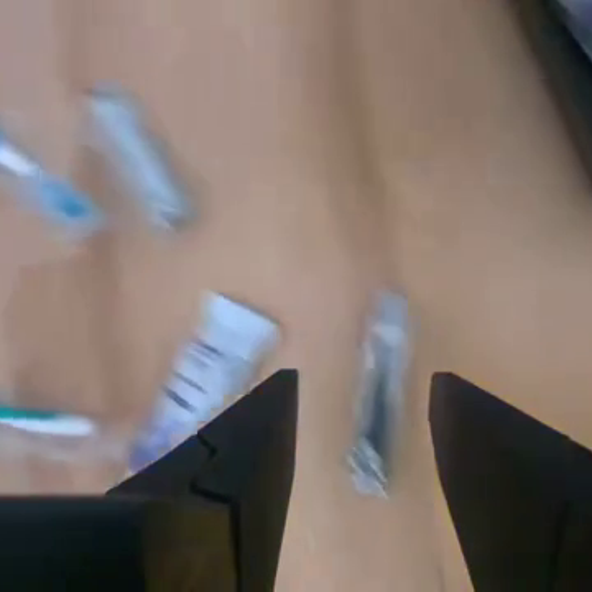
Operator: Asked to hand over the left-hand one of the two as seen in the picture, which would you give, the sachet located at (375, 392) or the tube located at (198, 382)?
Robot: the tube
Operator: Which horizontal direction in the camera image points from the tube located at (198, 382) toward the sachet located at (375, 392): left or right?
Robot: right
